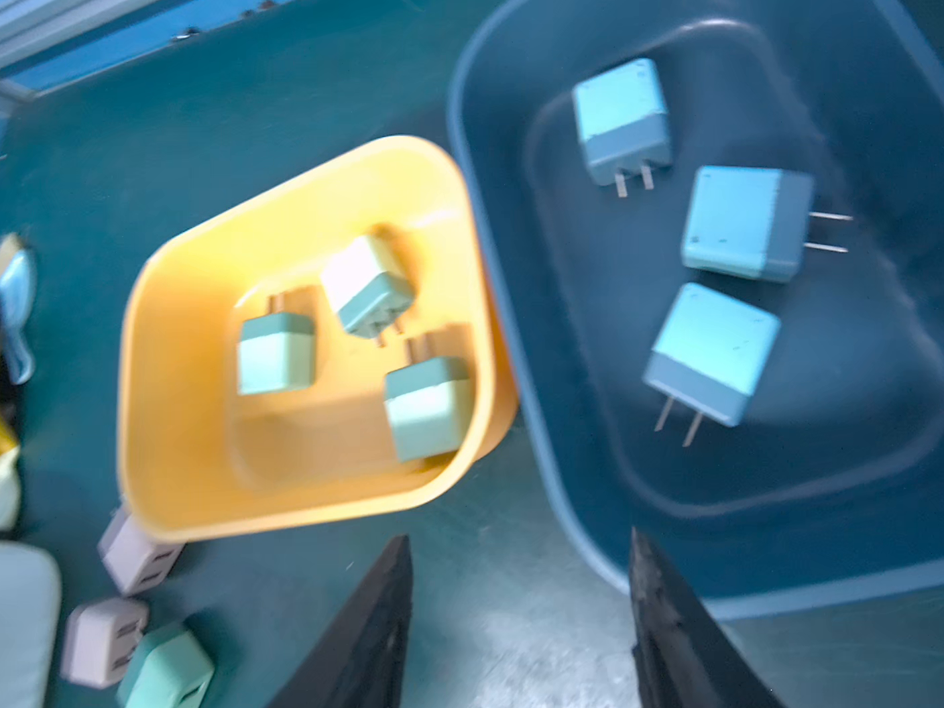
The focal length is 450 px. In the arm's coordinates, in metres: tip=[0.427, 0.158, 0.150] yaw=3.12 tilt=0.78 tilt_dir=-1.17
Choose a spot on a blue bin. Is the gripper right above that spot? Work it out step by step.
Blue bin: pixel (928, 452)
Spot straight below the gripper: (619, 500)
Gap right in the image ≈ 0.116 m
Gap up in the image ≈ 0.020 m
Image right, in the arm's axes = (cos(yaw), sin(yaw)) = (cos(3.12), sin(3.12)) = (-1.000, 0.022)
Image up, in the arm's axes = (-sin(yaw), cos(yaw)) = (-0.022, -1.000)
Move = gap right · image right + gap up · image up = 0.116 · (-1.000, 0.022) + 0.020 · (-0.022, -1.000) = (-0.116, -0.017) m
Target = tip + move = (0.427, 0.158) + (-0.116, -0.017) = (0.311, 0.141) m
Length of the move = √((-0.116)² + (-0.017)²) = 0.117 m
Lined up (within 0.02 m)? 0.117 ≥ 0.02, so no
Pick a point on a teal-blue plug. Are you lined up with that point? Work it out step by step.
Teal-blue plug: pixel (749, 206)
Spot straight below the gripper: (619, 500)
Gap right in the image ≈ 0.062 m
Gap up in the image ≈ 0.114 m
Image right, in the arm's axes = (cos(yaw), sin(yaw)) = (cos(3.12), sin(3.12)) = (-1.000, 0.022)
Image up, in the arm's axes = (-sin(yaw), cos(yaw)) = (-0.022, -1.000)
Move = gap right · image right + gap up · image up = 0.062 · (-1.000, 0.022) + 0.114 · (-0.022, -1.000) = (-0.065, -0.113) m
Target = tip + move = (0.427, 0.158) + (-0.065, -0.113) = (0.362, 0.045) m
Length of the move = √((-0.065)² + (-0.113)²) = 0.130 m
Lined up (within 0.02 m)? 0.130 ≥ 0.02, so no
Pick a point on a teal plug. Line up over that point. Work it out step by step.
Teal plug: pixel (172, 670)
Spot straight below the gripper: (619, 500)
Gap right in the image ≈ -0.282 m
Gap up in the image ≈ -0.110 m
Image right, in the arm's axes = (cos(yaw), sin(yaw)) = (cos(3.12), sin(3.12)) = (-1.000, 0.022)
Image up, in the arm's axes = (-sin(yaw), cos(yaw)) = (-0.022, -1.000)
Move = gap right · image right + gap up · image up = -0.282 · (-1.000, 0.022) + (-0.110) · (-0.022, -1.000) = (0.284, 0.104) m
Target = tip + move = (0.427, 0.158) + (0.284, 0.104) = (0.711, 0.262) m
Length of the move = √(0.284² + 0.104²) = 0.302 m
Lined up before moving (within 0.02 m)? 0.302 ≥ 0.02, so no
